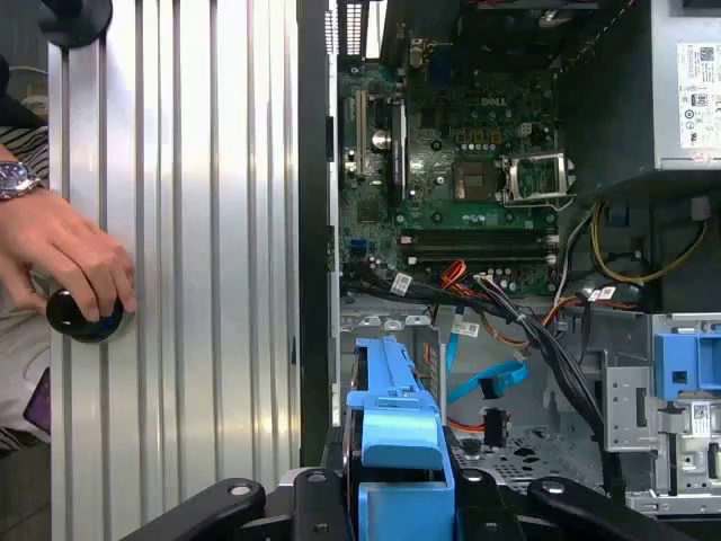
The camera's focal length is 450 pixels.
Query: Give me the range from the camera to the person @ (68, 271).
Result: ~40.0 cm
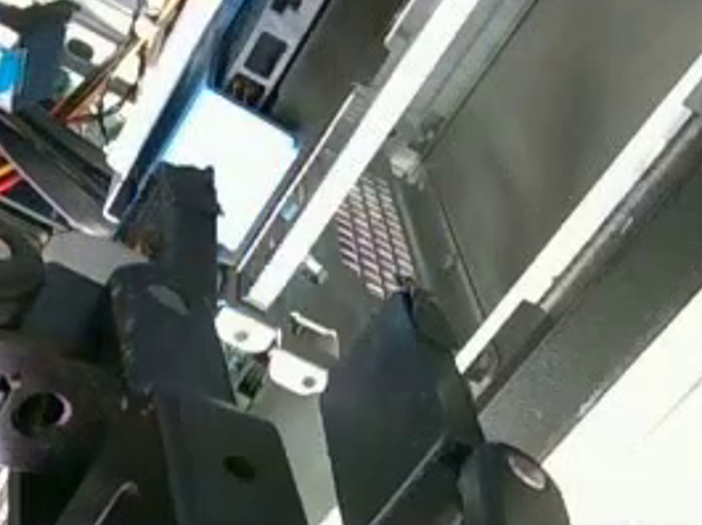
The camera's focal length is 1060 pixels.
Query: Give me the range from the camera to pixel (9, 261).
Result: ~10.3 cm
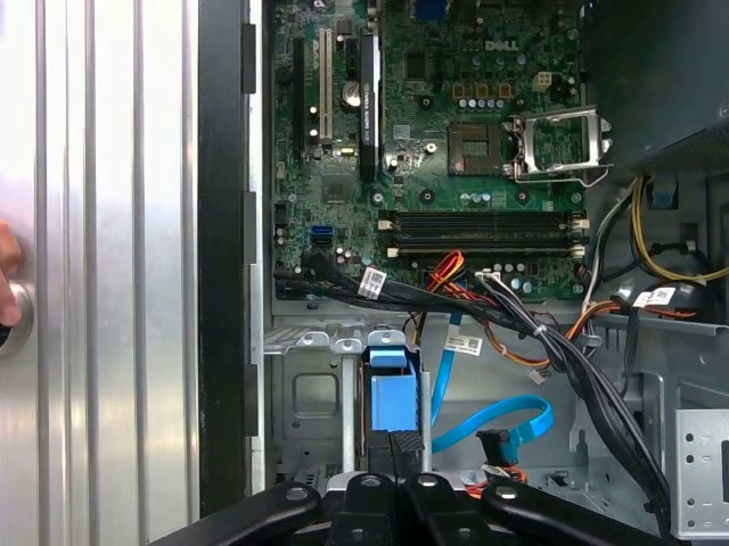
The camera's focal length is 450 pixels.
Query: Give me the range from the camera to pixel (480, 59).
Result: ~34.9 cm
